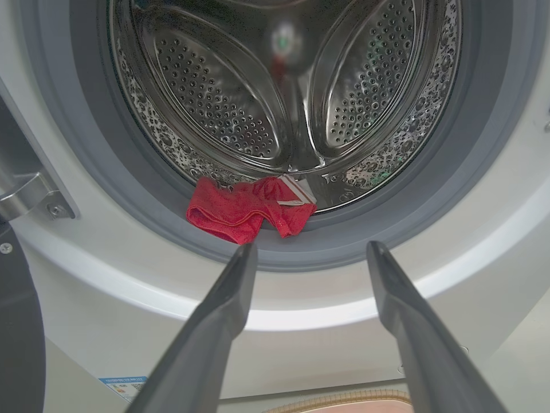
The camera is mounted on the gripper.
For this image, determine the depth of the point at 122,218. (Unit: metres)
=> 0.255 meters
How much distance separates the camera from the point at 38,357, in metres?
=> 0.217 meters
Please tell me the depth of the point at 7,69 as seen from the camera. (Unit: metres)
=> 0.188 meters
distance from camera to the point at 8,234, in metres?
=> 0.200 meters
